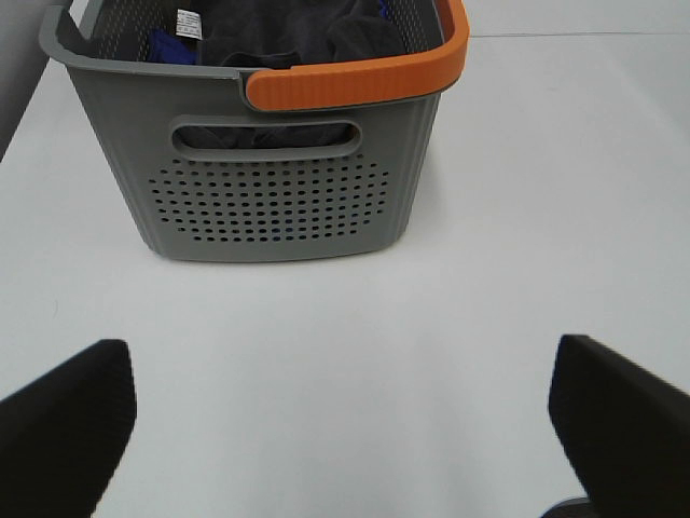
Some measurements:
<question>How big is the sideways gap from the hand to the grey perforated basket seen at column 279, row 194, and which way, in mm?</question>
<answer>41 left</answer>
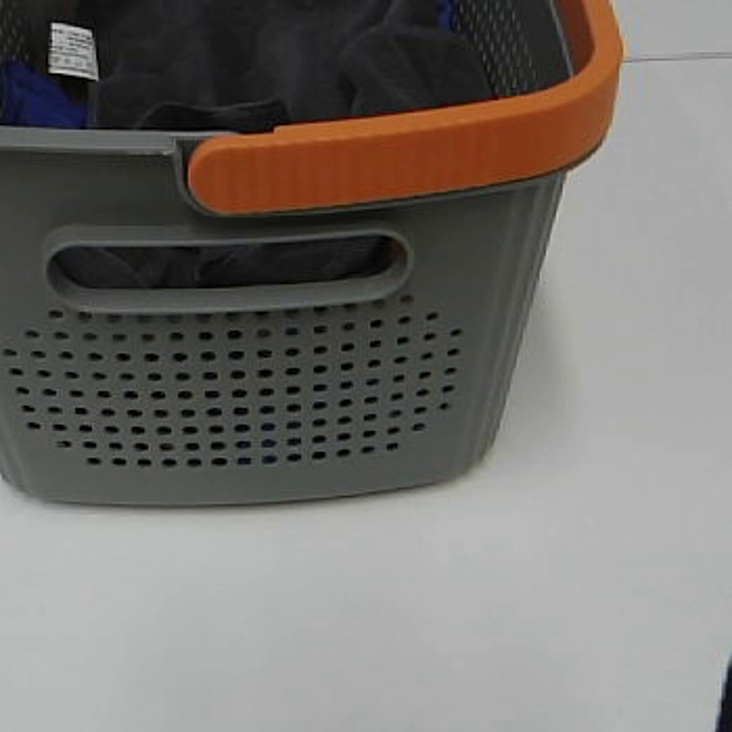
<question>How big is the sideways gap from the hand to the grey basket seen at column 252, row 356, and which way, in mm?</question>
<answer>17 left</answer>
